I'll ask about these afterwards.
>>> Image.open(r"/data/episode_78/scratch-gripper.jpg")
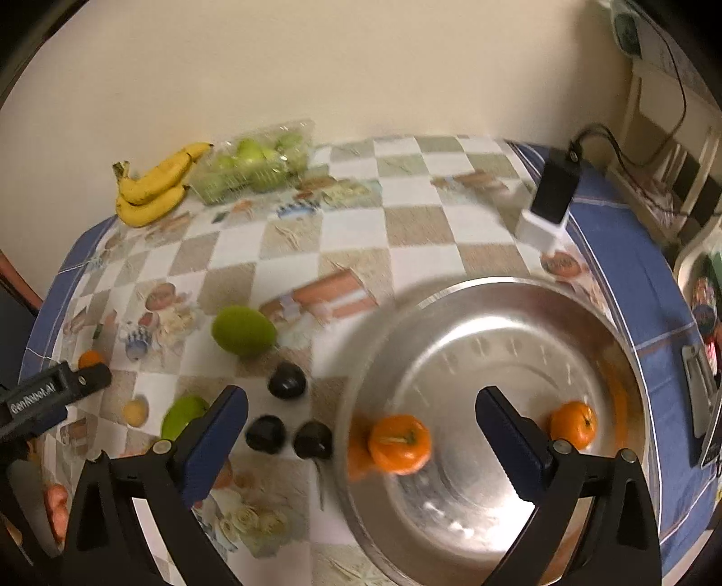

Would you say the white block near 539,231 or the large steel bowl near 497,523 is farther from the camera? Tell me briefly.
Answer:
That would be the white block.
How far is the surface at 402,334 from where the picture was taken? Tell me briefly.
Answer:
The camera is 181 millimeters from the surface at 402,334.
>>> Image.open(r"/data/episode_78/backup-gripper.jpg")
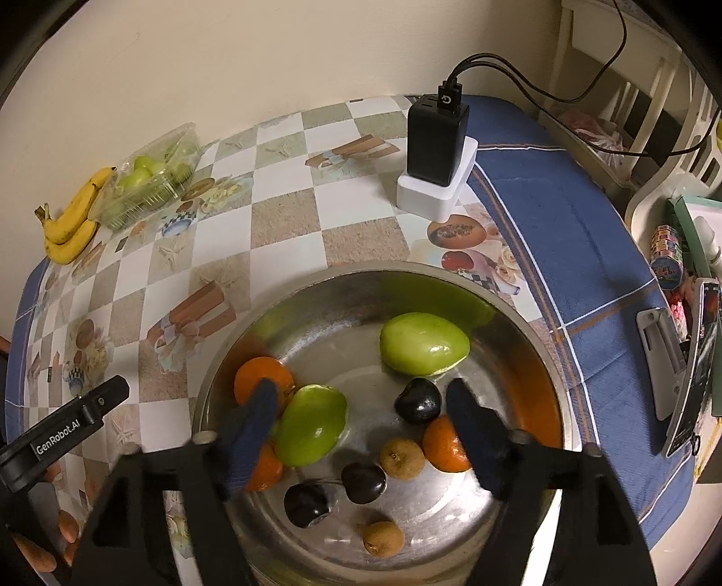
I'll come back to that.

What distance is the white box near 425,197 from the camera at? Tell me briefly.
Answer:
206 millimeters or so.
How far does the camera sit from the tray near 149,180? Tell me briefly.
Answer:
Somewhere near 241 millimeters.
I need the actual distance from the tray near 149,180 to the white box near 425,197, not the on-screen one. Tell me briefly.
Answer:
Looks like 324 millimeters.
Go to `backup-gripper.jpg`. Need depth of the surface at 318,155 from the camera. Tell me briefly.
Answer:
Close to 273 millimeters.
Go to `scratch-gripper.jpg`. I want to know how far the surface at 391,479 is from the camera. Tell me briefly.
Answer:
About 150 millimeters from the camera.
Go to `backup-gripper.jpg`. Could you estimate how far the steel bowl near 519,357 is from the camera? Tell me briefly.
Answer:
Its depth is about 151 millimeters.
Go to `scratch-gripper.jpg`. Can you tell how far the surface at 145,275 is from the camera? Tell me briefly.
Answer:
It's about 288 millimeters away.
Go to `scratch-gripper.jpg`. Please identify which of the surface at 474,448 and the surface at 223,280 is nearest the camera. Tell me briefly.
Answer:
The surface at 474,448 is closer.
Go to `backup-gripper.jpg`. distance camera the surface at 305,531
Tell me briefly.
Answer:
137 millimeters, roughly.
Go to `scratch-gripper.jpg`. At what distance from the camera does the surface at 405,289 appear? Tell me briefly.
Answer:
Its depth is about 228 millimeters.
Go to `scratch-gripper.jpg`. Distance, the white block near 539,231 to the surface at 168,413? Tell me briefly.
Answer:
~358 millimeters
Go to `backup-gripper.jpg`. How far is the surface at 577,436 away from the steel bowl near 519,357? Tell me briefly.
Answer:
Roughly 88 millimeters in a straight line.
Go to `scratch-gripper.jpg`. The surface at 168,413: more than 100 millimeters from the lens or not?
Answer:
yes
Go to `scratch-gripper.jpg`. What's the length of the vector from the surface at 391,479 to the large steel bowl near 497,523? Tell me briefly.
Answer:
Roughly 83 millimeters in a straight line.
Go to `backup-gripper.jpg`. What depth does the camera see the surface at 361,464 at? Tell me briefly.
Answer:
Maybe 142 millimeters.
